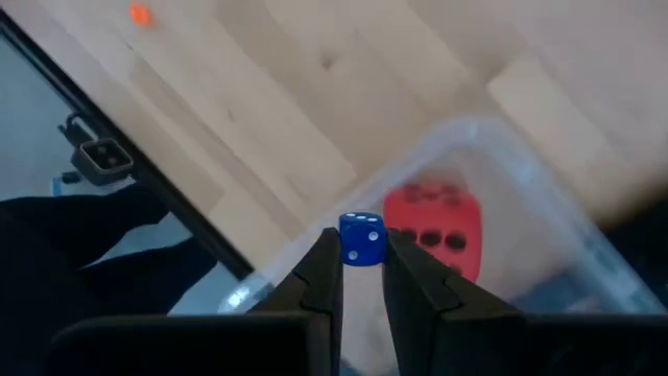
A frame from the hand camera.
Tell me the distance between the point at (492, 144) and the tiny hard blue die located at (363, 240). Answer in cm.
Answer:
Around 26.7 centimetres.
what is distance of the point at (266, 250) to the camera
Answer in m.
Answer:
It's about 0.414 metres away.
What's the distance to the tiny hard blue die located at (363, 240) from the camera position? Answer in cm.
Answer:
About 9.9 centimetres.
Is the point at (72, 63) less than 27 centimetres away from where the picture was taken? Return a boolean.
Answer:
false
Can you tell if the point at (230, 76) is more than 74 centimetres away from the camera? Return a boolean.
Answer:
false
